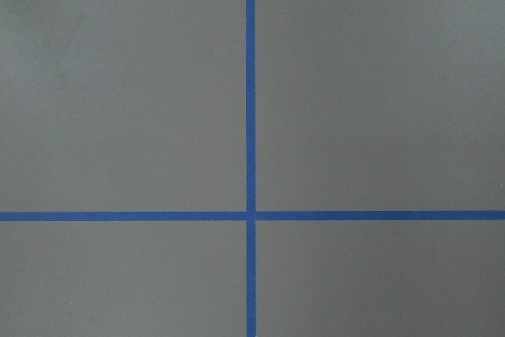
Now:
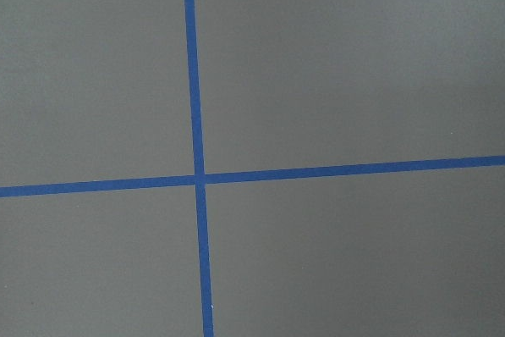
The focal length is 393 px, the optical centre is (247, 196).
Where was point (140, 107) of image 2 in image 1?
[200, 145]
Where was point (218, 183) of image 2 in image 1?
[268, 220]
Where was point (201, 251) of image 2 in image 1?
[249, 283]
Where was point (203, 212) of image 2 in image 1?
[252, 246]
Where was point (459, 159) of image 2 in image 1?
out of view
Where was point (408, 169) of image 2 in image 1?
[455, 218]
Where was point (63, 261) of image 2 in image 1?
[121, 283]
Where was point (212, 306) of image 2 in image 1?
[256, 336]
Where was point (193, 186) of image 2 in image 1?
[244, 222]
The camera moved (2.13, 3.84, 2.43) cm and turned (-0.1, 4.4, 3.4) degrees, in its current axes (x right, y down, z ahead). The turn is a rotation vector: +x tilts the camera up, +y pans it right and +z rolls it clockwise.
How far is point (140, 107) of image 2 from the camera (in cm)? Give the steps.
Same point in image 1: (200, 145)
Lens distortion: small
With the camera's turn undone = (200, 145) rotated by (0.1, -4.4, -3.4) degrees = (166, 147)
Parallax in y = 147 - 107 = 40 px
Pixels from centre = 147 - 196 = -49 px
Depth = (focal length * move down - pixels from centre * move ahead) / parallax = (393 * 3.84 - (-49) * 2.43) / 40 = (1509.12 - (-119.07)) / 40 = 1628.19 / 40 = 40.7 cm
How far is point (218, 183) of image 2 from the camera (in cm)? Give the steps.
Same point in image 1: (268, 220)
Lens distortion: small
With the camera's turn undone = (268, 220) rotated by (0.1, -4.4, -3.4) degrees = (239, 219)
Parallax in y = 219 - 183 = 36 px
Pixels from centre = 219 - 196 = 23 px
Depth = (focal length * move down - pixels from centre * move ahead) / parallax = (393 * 3.84 - 23 * 2.43) / 36 = (1509.12 - 55.89) / 36 = 1453.23 / 36 = 40.4 cm
